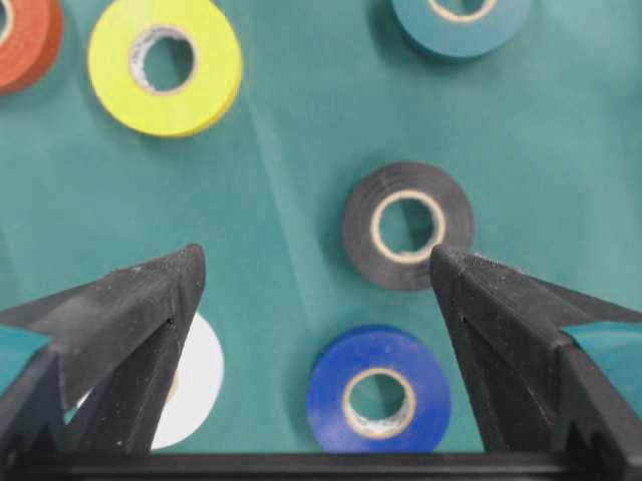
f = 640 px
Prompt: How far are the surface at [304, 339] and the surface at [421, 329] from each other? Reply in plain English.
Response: Looks like 6.4cm.

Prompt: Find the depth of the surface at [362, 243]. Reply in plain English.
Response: Looks like 32.3cm.

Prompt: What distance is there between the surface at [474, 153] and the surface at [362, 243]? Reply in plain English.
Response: It comes to 7.8cm.

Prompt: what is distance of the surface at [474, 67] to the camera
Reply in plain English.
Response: It's roughly 33.6cm from the lens.

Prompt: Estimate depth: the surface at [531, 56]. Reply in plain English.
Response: Approximately 33.5cm.

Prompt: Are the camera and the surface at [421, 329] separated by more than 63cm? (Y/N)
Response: N.

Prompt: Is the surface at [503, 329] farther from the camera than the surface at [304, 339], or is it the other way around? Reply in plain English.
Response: The more distant is the surface at [304, 339].

